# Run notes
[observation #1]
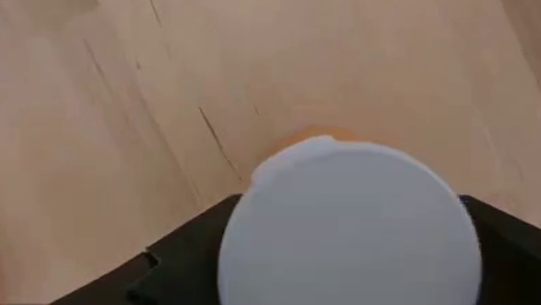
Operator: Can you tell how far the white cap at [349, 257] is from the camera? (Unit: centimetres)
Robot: 7.2
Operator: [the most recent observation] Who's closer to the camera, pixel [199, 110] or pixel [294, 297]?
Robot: pixel [294, 297]
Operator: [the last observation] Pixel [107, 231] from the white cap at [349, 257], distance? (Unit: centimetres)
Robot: 9.8
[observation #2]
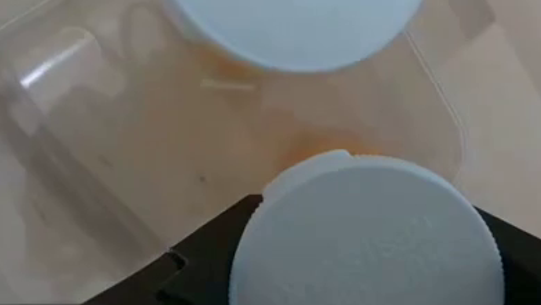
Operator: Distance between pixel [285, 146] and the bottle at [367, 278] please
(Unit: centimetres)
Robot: 7.7
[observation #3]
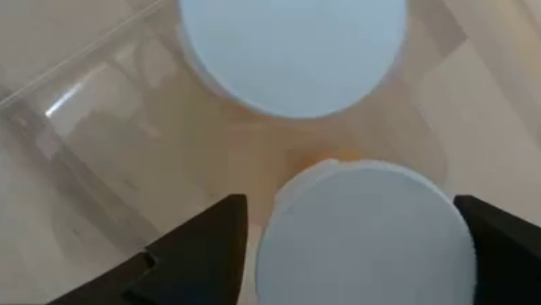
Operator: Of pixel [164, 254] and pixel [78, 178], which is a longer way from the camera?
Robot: pixel [78, 178]
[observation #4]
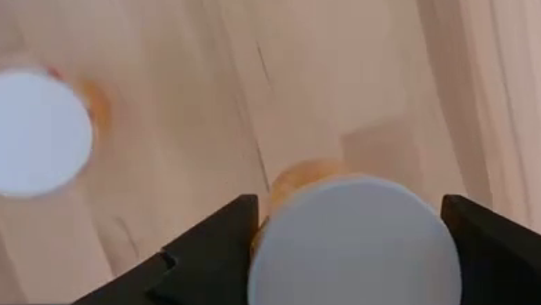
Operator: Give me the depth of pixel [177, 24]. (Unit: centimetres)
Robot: 22.4
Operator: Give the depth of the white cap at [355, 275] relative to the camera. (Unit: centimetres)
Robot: 8.6
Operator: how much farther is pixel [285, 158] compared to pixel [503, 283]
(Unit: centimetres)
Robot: 17.1
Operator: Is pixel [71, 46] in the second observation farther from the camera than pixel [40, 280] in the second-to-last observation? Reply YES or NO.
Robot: NO
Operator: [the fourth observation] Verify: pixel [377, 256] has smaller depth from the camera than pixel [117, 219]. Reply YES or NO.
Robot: YES
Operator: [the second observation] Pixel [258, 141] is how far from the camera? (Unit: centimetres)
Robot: 13.9
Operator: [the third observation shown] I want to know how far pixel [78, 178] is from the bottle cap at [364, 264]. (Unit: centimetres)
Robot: 10.4
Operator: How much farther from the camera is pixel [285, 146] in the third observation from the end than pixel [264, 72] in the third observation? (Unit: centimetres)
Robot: 5.9
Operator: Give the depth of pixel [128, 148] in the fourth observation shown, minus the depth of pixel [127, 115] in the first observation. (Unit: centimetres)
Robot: 9.0
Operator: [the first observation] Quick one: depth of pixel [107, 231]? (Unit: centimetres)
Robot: 14.6
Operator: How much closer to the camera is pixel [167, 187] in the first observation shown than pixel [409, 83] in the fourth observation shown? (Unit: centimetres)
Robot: 11.0
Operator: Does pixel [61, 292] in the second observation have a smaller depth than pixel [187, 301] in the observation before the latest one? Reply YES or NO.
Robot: NO
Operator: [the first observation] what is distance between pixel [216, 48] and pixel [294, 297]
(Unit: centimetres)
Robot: 8.6
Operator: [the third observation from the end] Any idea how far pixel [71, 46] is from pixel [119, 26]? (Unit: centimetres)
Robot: 1.4
